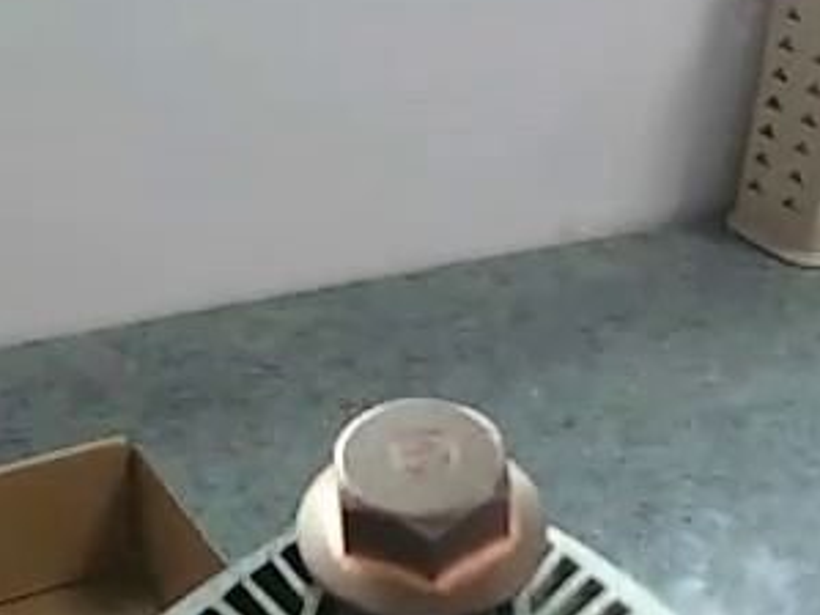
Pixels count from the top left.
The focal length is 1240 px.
The bolt @ x=418, y=465 is approximately 1.5 cm in width.
